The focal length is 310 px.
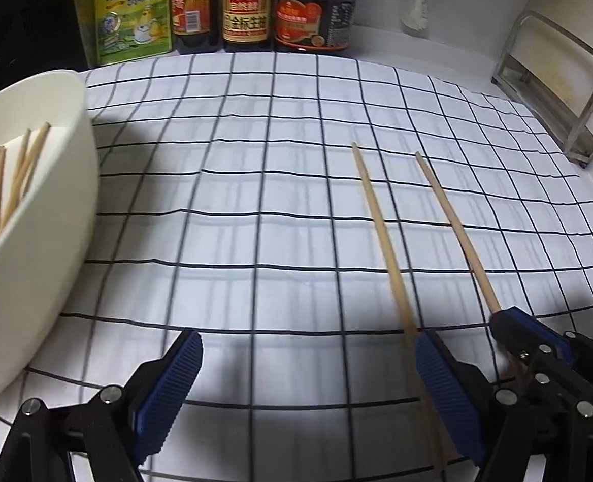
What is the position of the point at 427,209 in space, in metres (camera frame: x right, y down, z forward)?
(0.097, -0.024, 0.217)

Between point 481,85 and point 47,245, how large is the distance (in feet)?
1.921

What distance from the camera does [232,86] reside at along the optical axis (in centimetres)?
29.5

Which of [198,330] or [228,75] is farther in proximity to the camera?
[228,75]

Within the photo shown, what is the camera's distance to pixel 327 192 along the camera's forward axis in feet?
0.714

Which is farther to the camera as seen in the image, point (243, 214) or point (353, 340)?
point (243, 214)

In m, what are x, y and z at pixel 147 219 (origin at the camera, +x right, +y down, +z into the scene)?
(-0.100, -0.015, 0.193)

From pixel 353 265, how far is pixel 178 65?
295 mm

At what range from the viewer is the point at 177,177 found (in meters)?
0.217

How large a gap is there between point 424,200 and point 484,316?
0.321ft

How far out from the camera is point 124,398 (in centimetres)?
7.0

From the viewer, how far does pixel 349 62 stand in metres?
0.316

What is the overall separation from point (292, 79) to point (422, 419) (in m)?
0.324

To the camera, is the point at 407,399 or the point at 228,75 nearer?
the point at 407,399

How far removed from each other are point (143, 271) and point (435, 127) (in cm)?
29.6

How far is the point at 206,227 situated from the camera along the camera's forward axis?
19.3cm

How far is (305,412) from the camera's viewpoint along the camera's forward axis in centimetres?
13.3

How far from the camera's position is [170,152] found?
0.233 metres

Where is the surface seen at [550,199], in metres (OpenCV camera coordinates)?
(0.261, -0.045, 0.241)

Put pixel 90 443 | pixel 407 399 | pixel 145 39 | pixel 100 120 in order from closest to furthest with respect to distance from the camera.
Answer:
pixel 90 443 < pixel 407 399 < pixel 100 120 < pixel 145 39

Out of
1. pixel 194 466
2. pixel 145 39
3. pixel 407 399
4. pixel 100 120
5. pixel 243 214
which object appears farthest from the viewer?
pixel 145 39

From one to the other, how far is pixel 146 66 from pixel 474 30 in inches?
19.55

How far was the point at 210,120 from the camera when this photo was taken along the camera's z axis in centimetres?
26.1
